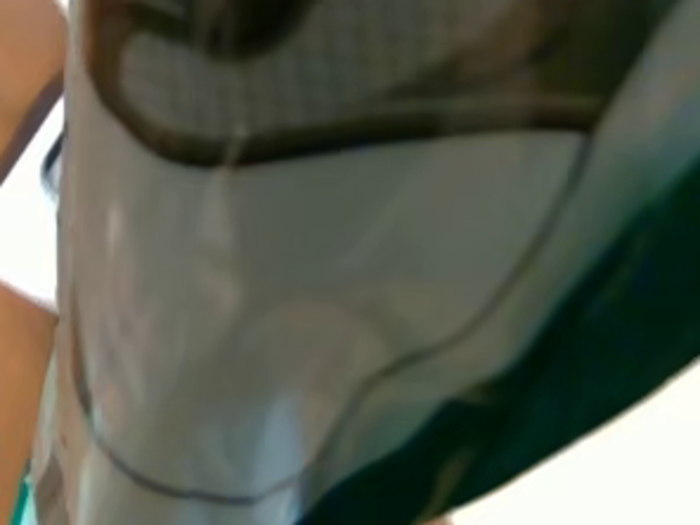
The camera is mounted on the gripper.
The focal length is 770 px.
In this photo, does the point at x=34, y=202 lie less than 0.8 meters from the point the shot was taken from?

Yes.

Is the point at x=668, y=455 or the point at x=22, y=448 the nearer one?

The point at x=22, y=448.

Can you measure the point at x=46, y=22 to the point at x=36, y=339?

0.187 meters.

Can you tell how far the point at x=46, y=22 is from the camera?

0.421 meters.

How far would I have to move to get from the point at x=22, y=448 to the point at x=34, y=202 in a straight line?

0.140 meters.

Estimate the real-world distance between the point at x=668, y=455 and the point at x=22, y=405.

0.392 meters.

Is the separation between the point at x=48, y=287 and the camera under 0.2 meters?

No.

